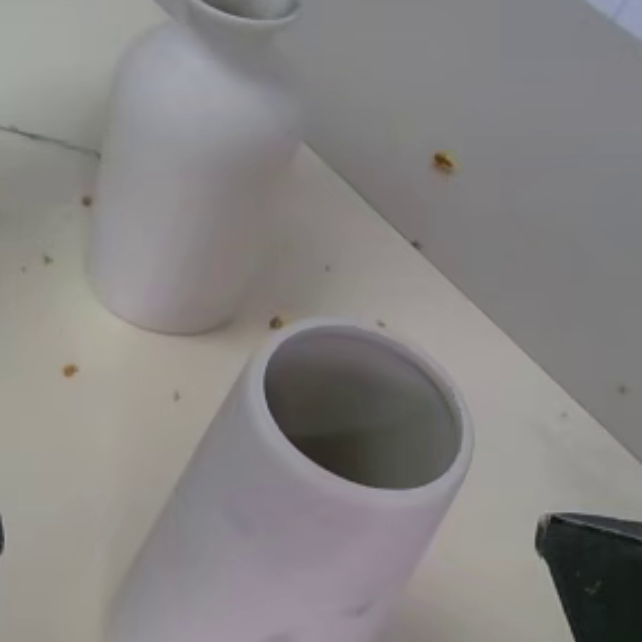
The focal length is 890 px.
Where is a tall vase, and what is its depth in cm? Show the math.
Position in the image: (206, 119)
Edges: (108, 130), (288, 162)
Span in the image = √((288 − 108)² + (162 − 130)²) = 183 px
Actual span ≈ 7.0 cm
Depth = focal length × actual span / span in the image = 890 × 7.0 / 183 = 34.0 cm
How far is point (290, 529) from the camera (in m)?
0.20
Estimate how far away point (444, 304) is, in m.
0.46
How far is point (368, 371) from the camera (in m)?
0.23
